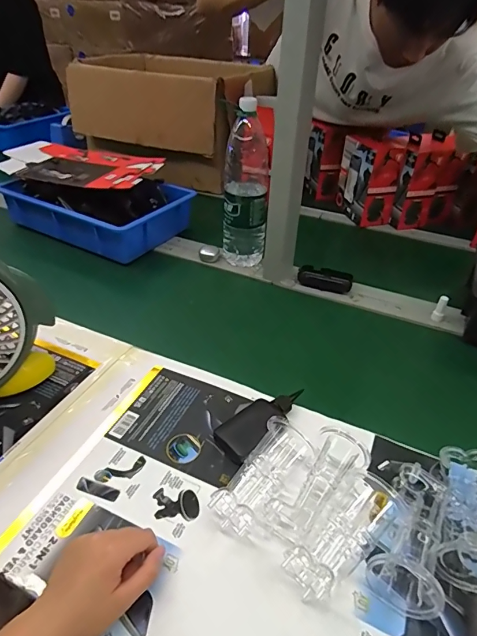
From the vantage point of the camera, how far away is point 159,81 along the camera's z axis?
48.20 inches

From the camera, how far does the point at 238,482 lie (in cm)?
45.8

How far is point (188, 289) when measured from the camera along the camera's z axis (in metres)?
0.88

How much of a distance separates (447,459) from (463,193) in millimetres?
874

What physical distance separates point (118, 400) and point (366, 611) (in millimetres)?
387

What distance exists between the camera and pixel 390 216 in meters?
1.10

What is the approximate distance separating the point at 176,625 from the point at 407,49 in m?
0.90

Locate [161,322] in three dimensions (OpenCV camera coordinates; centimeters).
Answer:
(-16.3, 0.9, 88.2)

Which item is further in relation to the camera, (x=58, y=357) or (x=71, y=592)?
(x=58, y=357)

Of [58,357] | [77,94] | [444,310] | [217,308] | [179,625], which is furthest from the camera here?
[77,94]

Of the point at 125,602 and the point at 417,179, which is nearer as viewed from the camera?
the point at 125,602

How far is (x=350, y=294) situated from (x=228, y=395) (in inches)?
14.60

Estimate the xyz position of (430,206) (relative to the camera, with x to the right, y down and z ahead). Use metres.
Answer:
(0.519, -0.302, 1.115)

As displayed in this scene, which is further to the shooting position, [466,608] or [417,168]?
[417,168]

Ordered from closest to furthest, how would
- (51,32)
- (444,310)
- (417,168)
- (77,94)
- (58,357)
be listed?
(58,357) → (444,310) → (417,168) → (77,94) → (51,32)

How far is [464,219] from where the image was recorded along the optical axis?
1.13 meters

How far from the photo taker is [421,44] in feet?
2.31

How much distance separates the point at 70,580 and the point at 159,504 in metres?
0.12

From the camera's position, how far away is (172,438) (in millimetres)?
540

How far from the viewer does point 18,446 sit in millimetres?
523

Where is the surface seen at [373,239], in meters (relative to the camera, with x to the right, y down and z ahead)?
(0.368, -0.214, 1.124)

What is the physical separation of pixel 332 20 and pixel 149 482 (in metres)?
0.96

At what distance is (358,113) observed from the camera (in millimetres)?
997
